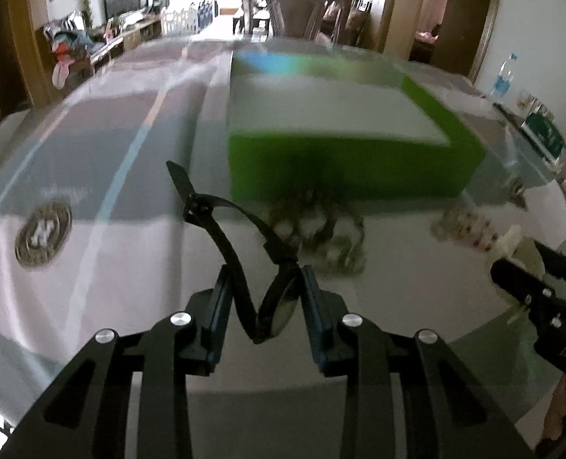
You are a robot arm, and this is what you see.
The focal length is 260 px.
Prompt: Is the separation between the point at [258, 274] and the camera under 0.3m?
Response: Yes.

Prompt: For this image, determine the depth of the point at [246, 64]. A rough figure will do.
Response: It's roughly 0.29m from the lens.

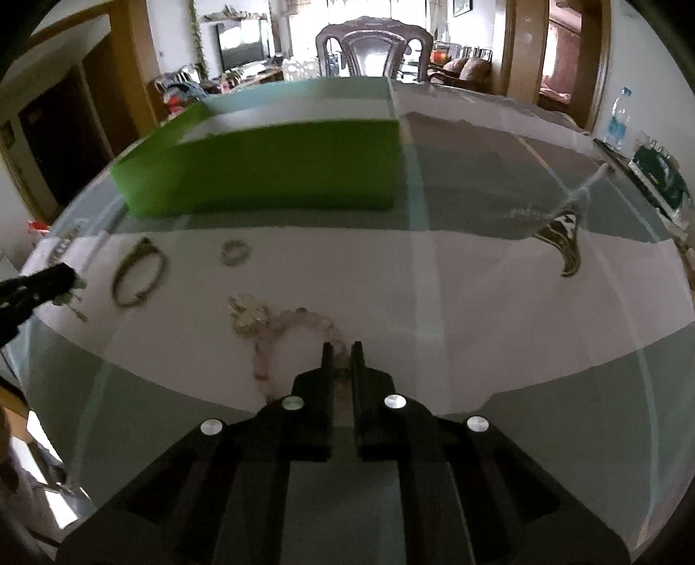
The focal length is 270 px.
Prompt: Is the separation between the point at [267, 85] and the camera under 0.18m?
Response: No.

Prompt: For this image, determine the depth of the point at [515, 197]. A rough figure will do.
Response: It's roughly 0.22m from the lens.

